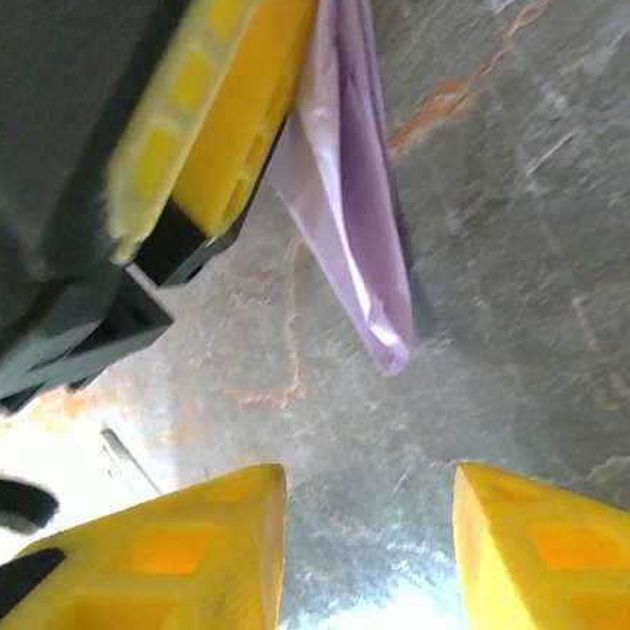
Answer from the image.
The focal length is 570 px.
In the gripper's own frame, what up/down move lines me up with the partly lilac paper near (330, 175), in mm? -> up: 39 mm
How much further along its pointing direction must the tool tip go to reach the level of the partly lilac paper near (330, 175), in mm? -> 52 mm
